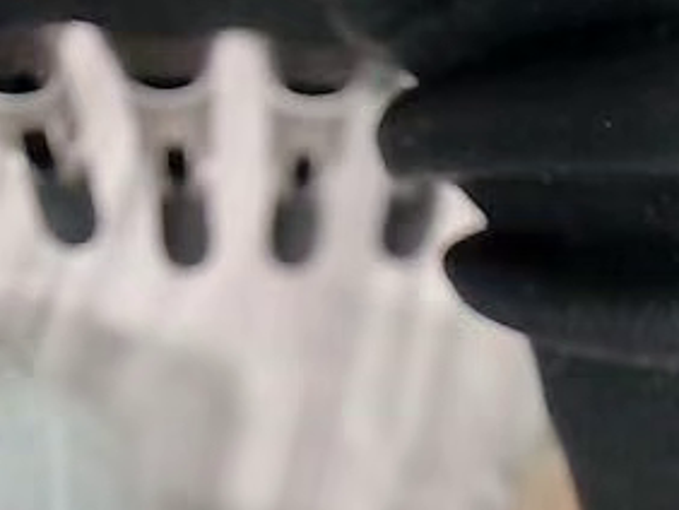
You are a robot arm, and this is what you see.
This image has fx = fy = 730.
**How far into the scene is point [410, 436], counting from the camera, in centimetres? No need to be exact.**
57 centimetres

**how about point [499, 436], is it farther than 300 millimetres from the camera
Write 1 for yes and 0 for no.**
1

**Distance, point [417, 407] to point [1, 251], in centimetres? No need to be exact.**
34 centimetres

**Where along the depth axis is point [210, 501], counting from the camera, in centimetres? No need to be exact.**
50 centimetres

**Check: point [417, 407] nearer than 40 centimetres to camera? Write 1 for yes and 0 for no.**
0

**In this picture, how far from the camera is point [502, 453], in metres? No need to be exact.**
0.60 metres

